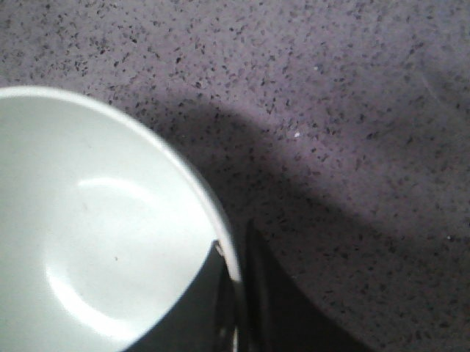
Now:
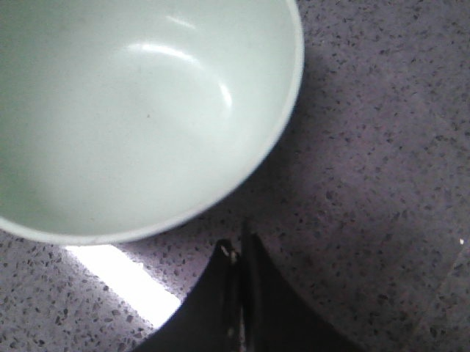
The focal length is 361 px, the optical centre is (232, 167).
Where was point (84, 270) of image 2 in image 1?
out of view
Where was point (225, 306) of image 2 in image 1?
on the gripper
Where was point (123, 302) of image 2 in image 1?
out of view
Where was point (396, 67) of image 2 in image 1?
[390, 154]
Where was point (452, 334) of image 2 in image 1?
out of view
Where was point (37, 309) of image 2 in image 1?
out of view
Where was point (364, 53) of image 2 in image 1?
[348, 141]
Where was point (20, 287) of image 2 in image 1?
out of view
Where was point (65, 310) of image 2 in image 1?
out of view
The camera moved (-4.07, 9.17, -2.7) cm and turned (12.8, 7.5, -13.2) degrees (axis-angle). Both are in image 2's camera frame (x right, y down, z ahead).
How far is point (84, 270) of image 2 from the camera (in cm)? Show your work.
Match in image 1: out of view, so can't triangulate
Estimated depth ~ 15.8 cm
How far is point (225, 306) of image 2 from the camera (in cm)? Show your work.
Match in image 1: it moves with the camera, so can't triangulate
Estimated depth ~ 7.6 cm
